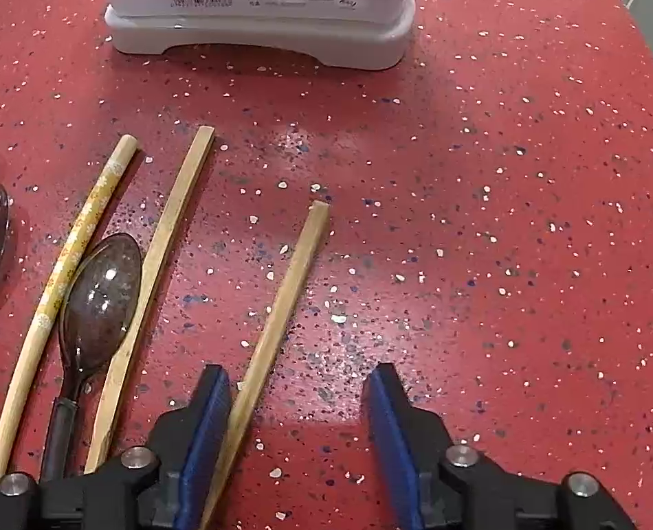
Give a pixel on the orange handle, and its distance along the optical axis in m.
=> can't see any orange handle
What's the distance to the red speckled table located at (515, 216) from the camera position, in m? Digits only.
=> 0.157
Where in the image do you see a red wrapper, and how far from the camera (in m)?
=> no red wrapper in view
